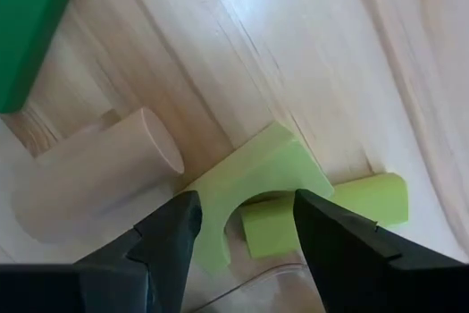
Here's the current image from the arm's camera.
A person faces the camera. To push the light green arch toward the tan cylinder seen at 90,173, which way should they slide it, their left or right?
right
Suppose the tan cylinder seen at 90,173 gets towed away from the light green arch. Which side of the tan cylinder seen at 90,173 is at the back, left or right?
right
If I push the dark green bar seen at 2,40 from its right side, will it move toward the centre or away from the centre of the photo?
away from the centre
If you rotated this photo by 180 degrees, would the light green arch be the higher of the two, compared with the dark green bar seen at 2,40?
yes
Suppose the light green bar seen at 377,199 got nudged directly toward the dark green bar seen at 2,40. Would it move to the left or right in the image?
left
